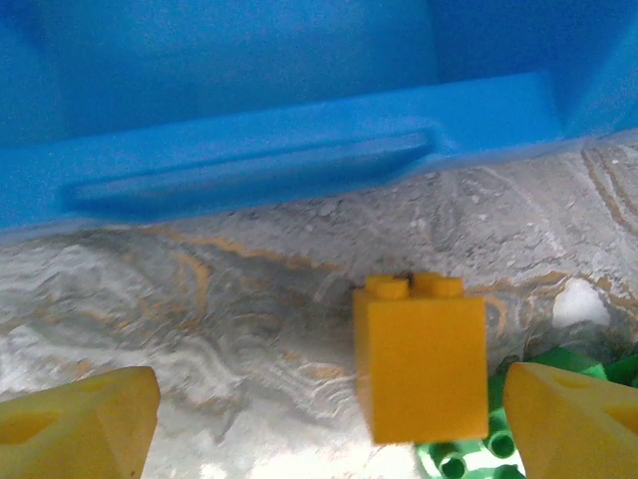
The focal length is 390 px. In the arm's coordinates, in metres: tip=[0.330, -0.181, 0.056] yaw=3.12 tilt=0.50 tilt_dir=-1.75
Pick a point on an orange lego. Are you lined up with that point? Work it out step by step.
Orange lego: pixel (420, 331)
Where the gripper would land: (319, 348)
Gap right in the picture ~ 0.025 m
Gap up in the picture ~ 0.012 m
Picture right, in the arm's axes = (cos(yaw), sin(yaw)) = (cos(3.12), sin(3.12)) = (-1.000, 0.022)
Picture up, in the arm's axes = (-sin(yaw), cos(yaw)) = (-0.022, -1.000)
Move = gap right * picture right + gap up * picture up = 0.025 * (-1.000, 0.022) + 0.012 * (-0.022, -1.000) = (-0.025, -0.011) m
New position = tip + move = (0.330, -0.181) + (-0.025, -0.011) = (0.305, -0.192) m
Distance to move = sqrt((-0.025)**2 + (-0.011)**2) = 0.027 m
Lined up (within 0.02 m)? 0.027 >= 0.02, so no
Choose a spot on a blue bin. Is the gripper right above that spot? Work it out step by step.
Blue bin: pixel (150, 110)
Where the gripper would land: (319, 348)
Gap right in the picture ~ -0.056 m
Gap up in the picture ~ 0.079 m
Picture right, in the arm's axes = (cos(yaw), sin(yaw)) = (cos(3.12), sin(3.12)) = (-1.000, 0.022)
Picture up, in the arm's axes = (-sin(yaw), cos(yaw)) = (-0.022, -1.000)
Move = gap right * picture right + gap up * picture up = -0.056 * (-1.000, 0.022) + 0.079 * (-0.022, -1.000) = (0.054, -0.080) m
New position = tip + move = (0.330, -0.181) + (0.054, -0.080) = (0.384, -0.261) m
Distance to move = sqrt(0.054**2 + (-0.080)**2) = 0.097 m
Lined up (within 0.02 m)? 0.097 >= 0.02, so no
